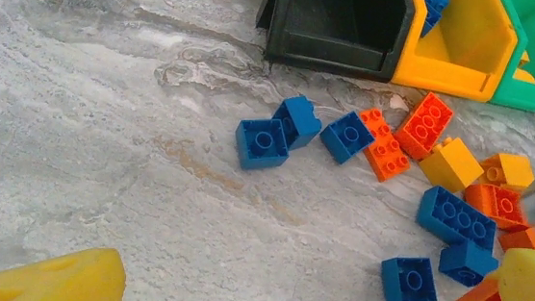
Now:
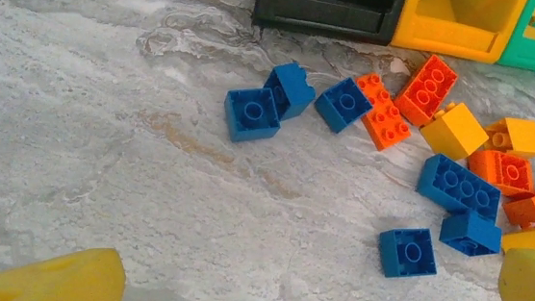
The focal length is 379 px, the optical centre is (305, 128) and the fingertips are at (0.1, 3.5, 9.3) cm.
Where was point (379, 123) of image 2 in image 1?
[380, 155]
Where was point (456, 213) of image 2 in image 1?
[454, 244]
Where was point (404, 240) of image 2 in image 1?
[405, 268]
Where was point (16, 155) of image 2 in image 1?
[37, 175]
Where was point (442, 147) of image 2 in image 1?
[439, 179]
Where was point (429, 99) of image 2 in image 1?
[427, 134]
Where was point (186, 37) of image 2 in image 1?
[201, 69]
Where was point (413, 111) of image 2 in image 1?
[412, 144]
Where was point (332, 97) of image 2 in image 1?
[337, 129]
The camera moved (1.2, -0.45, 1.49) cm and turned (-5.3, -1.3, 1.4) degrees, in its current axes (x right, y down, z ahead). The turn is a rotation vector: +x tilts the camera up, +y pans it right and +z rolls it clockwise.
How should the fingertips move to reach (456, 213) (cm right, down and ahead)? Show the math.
Same point in image 1: (454, 244)
Lens distortion: small
With the camera's turn undone = (454, 244) rotated by (5.3, 1.3, -1.4) degrees = (463, 204)
Disparity in y = 204 − 213 = -9 px, too small to triangulate
Estimated depth ≈ 30.7 cm
Right of the camera = (x − centre x) × depth ÷ focal length = (456 − 305) × 30.7 ÷ 379 = 12.2 cm
Down from the camera = (y − centre y) × depth ÷ focal length = (213 − 128) × 30.7 ÷ 379 = 6.9 cm
Offset = (right, down, depth) − fingertips = (12.2, 6.9, 30.7) − (0.1, 3.5, 9.3) = (12.1, 3.4, 21.4) cm
Would closing now pinch that exact spot? no
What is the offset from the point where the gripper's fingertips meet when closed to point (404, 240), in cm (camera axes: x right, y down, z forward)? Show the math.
Same point in image 1: (405, 268)
Lens distortion: small
With the camera's turn undone = (405, 268) rotated by (5.3, 1.3, -1.4) degrees = (414, 228)
Disparity in y = 228 − 240 = -12 px
Pixels from centre = 228 − 128 = 100 px
Depth = (focal length × move down − pixels from centre × move ahead) ÷ disparity = (379 × (-0.45) − 100 × 1.49) ÷ (-12) = (-170.55 − 149) ÷ (-12) = -319.55 ÷ (-12) = 26.6 cm
Right of the camera = (x − centre x) × depth ÷ focal length = (404 − 305) × 26.6 ÷ 379 = 6.9 cm
Down from the camera = (y − centre y) × depth ÷ focal length = (240 − 128) × 26.6 ÷ 379 = 7.9 cm
Offset = (right, down, depth) − fingertips = (6.9, 7.9, 26.6) − (0.1, 3.5, 9.3) = (6.8, 4.4, 17.3) cm
Would closing now pinch that exact spot? no
